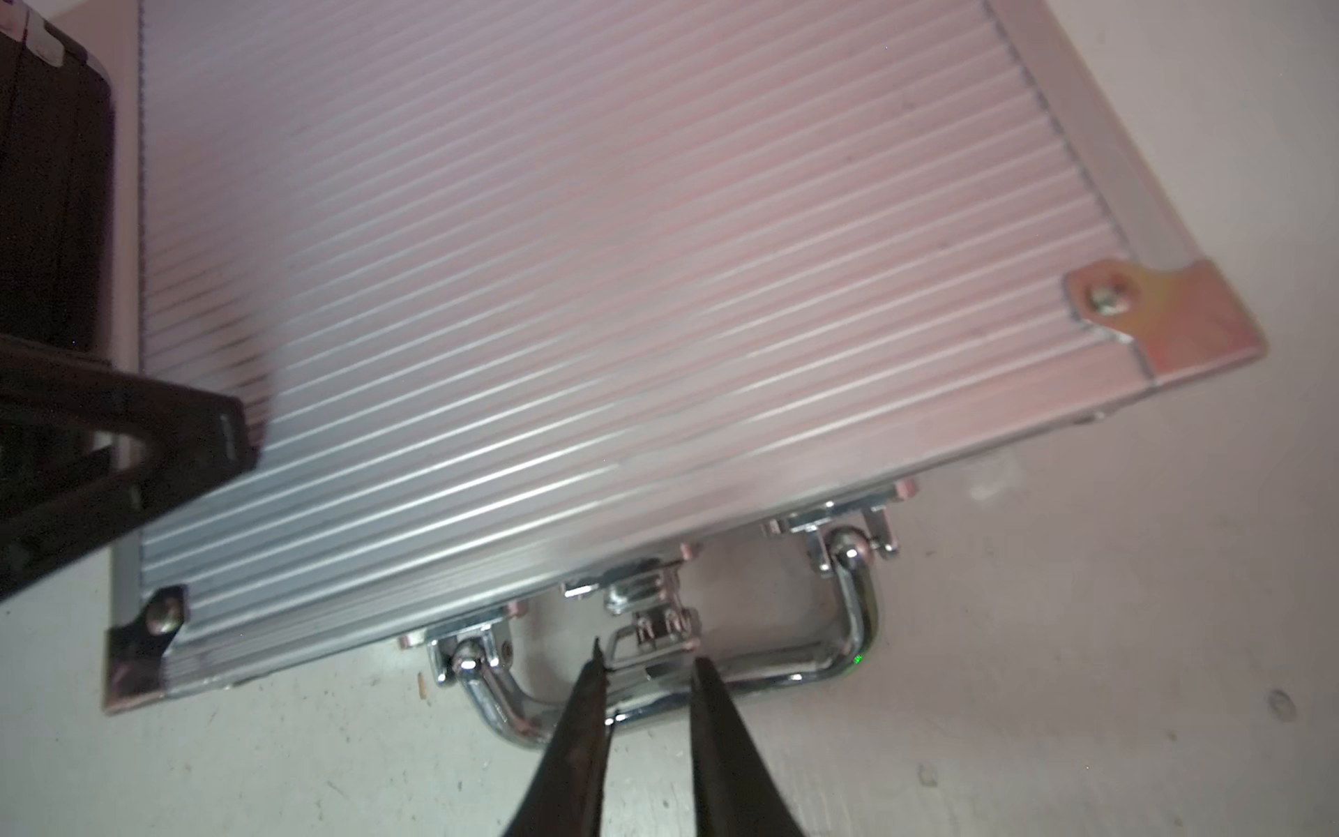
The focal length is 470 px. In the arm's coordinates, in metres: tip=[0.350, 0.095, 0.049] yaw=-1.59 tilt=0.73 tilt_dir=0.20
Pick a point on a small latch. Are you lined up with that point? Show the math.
Small latch: pixel (653, 626)
Where the gripper would land if it went straight down: (661, 668)
Error right in the image ≈ -0.001 m
Error up in the image ≈ 0.010 m
Image right, in the arm's axes = (cos(yaw), sin(yaw)) = (cos(-1.59), sin(-1.59)) = (-0.019, -1.000)
Image up, in the arm's axes = (-sin(yaw), cos(yaw)) = (1.000, -0.019)
Move = error right * image right + error up * image up = -0.001 * (-0.019, -1.000) + 0.010 * (1.000, -0.019) = (0.010, 0.001) m
Target = tip + move = (0.350, 0.095) + (0.010, 0.001) = (0.360, 0.096) m
Length of the move = sqrt(0.010^2 + 0.001^2) = 0.010 m
Lined up (within 0.02 m)? 0.010 < 0.02, so yes
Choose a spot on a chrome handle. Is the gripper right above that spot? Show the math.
Chrome handle: pixel (856, 622)
Where the gripper would land if it went straight down: (661, 668)
Error right in the image ≈ 0.049 m
Error up in the image ≈ 0.008 m
Image right, in the arm's axes = (cos(yaw), sin(yaw)) = (cos(-1.59), sin(-1.59)) = (-0.019, -1.000)
Image up, in the arm's axes = (-sin(yaw), cos(yaw)) = (1.000, -0.019)
Move = error right * image right + error up * image up = 0.049 * (-0.019, -1.000) + 0.008 * (1.000, -0.019) = (0.007, -0.049) m
Target = tip + move = (0.350, 0.095) + (0.007, -0.049) = (0.357, 0.046) m
Length of the move = sqrt(0.007^2 + (-0.049)^2) = 0.049 m
Lined up (within 0.02 m)? 0.049 >= 0.02, so no
